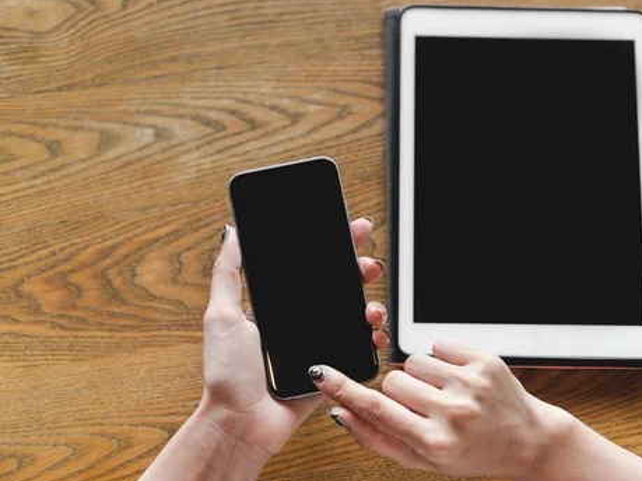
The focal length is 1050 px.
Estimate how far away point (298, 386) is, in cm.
64.9
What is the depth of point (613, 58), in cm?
70.3
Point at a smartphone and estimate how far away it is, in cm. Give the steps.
Pixel: (302, 273)
Endpoints: (283, 164), (316, 390)
Apparent span = √((316 − 283)² + (390 − 164)²) = 228 px
Physical span ≈ 14.2 cm
Depth = focal length × physical span / apparent span = 1050 × 14.2 / 228 = 65.4 cm
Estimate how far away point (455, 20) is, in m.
0.71
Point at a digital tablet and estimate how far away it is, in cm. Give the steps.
Pixel: (523, 185)
Endpoints: (498, 9), (551, 364)
Apparent span = √((551 − 498)² + (364 − 9)²) = 359 px
Physical span ≈ 23.8 cm
Depth = focal length × physical span / apparent span = 1050 × 23.8 / 359 = 69.6 cm
